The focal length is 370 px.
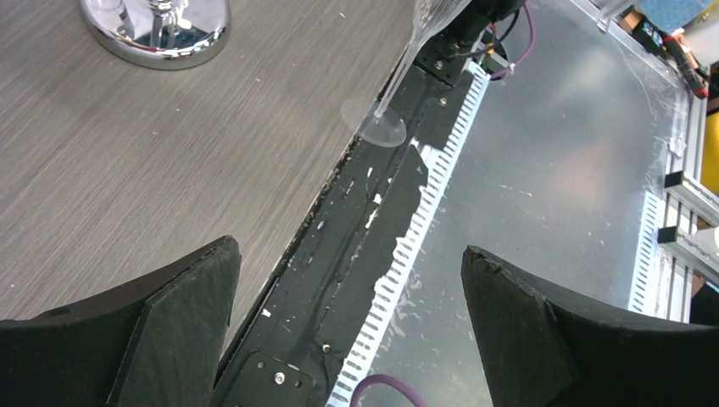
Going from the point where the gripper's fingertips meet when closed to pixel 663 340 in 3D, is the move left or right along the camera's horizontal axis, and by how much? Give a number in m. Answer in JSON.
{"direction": "right", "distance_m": 0.047}

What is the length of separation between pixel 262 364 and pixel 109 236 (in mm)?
184

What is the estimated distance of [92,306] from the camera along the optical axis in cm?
7.8

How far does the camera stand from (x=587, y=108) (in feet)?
2.019

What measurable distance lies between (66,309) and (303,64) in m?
0.421

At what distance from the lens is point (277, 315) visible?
0.365 metres

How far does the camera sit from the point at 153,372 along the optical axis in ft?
0.276

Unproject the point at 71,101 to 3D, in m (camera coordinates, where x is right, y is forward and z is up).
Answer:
(-0.278, 0.350, 0.100)

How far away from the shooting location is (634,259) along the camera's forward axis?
561 millimetres

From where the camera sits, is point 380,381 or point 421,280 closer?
point 380,381

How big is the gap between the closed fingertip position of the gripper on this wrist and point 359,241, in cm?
26.6

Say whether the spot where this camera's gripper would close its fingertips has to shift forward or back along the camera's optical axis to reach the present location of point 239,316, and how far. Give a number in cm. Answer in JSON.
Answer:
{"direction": "forward", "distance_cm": 20.5}

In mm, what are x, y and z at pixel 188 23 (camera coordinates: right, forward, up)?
(-184, 392, 196)

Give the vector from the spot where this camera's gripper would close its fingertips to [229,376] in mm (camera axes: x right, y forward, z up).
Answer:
(-116, 185, -140)

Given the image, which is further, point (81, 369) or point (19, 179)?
point (19, 179)

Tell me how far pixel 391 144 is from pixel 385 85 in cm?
8.6

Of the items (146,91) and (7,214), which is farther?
(146,91)

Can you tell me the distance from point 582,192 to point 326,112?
16.14 inches

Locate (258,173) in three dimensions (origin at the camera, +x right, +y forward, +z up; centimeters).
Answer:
(-10.9, 39.5, 3.4)

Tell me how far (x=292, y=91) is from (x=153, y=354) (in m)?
0.391

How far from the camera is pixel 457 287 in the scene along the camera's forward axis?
44.1 cm

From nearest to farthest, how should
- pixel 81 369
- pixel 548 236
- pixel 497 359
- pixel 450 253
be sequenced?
pixel 81 369 → pixel 497 359 → pixel 450 253 → pixel 548 236

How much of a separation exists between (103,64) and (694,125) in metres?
0.984

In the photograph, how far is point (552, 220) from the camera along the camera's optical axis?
52.2 centimetres

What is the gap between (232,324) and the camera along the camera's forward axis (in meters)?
0.350

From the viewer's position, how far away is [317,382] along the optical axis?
1.181 feet

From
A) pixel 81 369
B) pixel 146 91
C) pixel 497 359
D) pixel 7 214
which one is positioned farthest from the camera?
pixel 146 91
